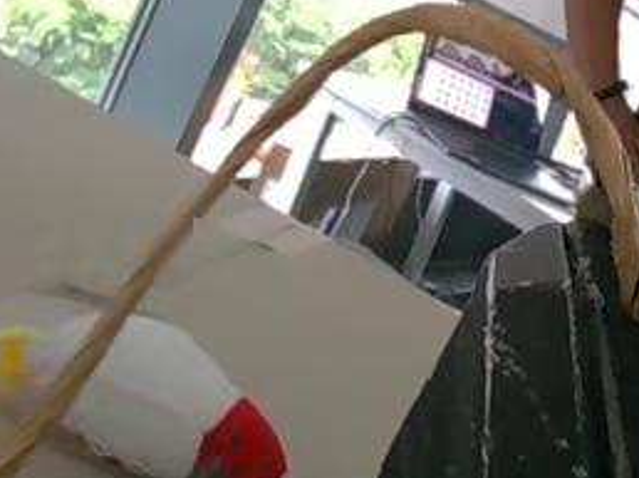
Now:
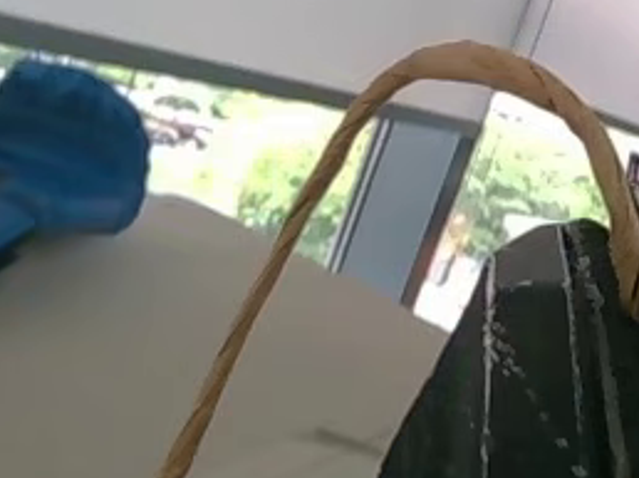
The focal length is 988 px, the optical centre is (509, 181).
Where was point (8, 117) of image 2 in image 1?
out of view
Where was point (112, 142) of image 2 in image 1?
out of view
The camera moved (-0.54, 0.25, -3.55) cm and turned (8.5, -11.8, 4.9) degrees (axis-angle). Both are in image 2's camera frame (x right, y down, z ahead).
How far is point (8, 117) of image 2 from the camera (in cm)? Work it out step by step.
Match in image 1: out of view, so can't triangulate
Estimated depth ~ 70.0 cm
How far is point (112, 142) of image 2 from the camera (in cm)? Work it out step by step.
Match in image 1: out of view, so can't triangulate
Estimated depth ~ 71.4 cm
